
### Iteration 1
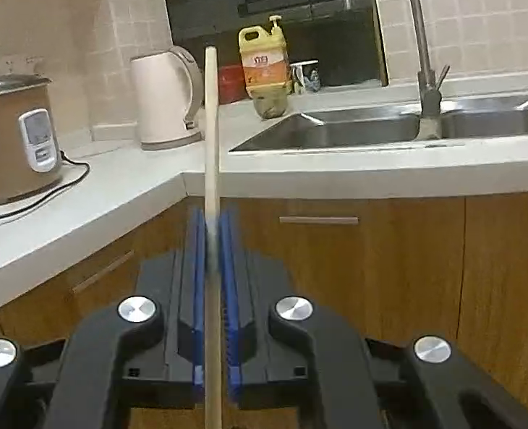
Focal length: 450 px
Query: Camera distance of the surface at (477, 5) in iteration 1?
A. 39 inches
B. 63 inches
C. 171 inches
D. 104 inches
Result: A

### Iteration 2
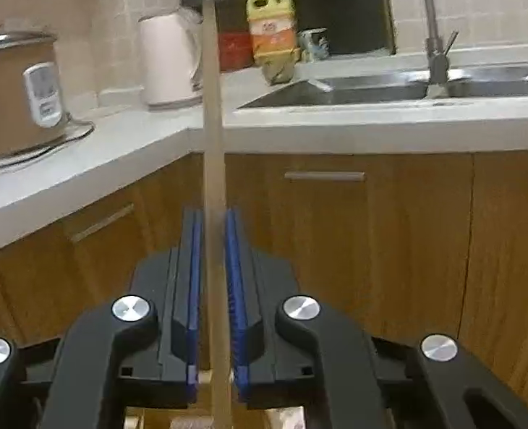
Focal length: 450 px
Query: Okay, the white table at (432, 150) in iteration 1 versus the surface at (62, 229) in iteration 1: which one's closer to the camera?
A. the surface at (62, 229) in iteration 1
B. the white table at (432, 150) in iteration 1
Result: A
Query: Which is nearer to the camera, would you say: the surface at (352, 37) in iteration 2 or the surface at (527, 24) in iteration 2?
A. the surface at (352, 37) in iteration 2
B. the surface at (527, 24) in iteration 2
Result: B
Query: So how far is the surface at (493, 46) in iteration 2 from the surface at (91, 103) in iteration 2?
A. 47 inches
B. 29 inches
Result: A
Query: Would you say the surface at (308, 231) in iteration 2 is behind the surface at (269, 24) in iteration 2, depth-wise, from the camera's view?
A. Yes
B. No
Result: B
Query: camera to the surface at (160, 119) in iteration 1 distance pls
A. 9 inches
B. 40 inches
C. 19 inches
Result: B
